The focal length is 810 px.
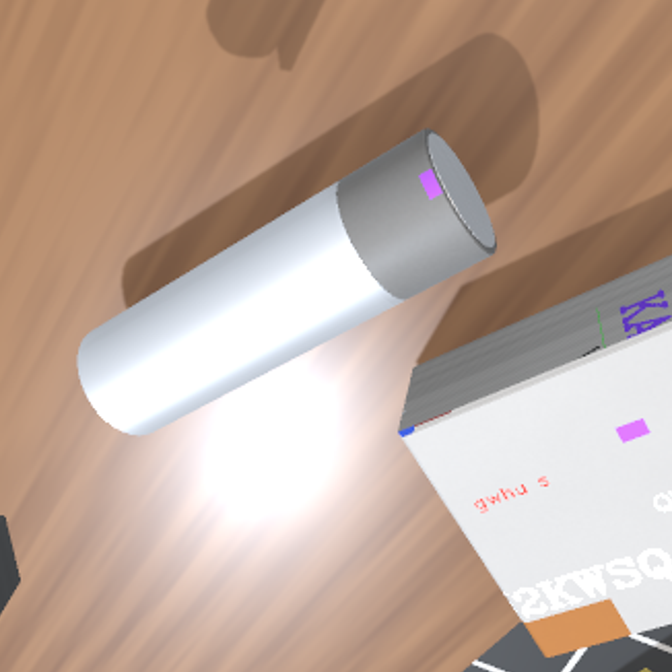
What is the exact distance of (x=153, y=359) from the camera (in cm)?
13.1

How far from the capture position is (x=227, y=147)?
134 mm

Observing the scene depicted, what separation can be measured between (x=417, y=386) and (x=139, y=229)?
0.056 m

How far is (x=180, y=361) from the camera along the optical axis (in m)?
0.130

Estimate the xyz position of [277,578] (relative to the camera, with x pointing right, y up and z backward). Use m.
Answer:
(-0.013, -0.052, -0.177)

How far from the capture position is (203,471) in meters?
0.167

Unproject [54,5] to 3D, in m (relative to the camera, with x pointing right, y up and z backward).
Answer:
(-0.044, 0.052, -0.129)

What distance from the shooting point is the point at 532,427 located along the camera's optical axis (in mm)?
121

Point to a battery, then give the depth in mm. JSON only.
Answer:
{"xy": [289, 287], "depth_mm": 120}

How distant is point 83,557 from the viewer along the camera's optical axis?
0.186 m

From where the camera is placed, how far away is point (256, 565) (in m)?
0.177

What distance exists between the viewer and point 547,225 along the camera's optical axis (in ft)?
0.422
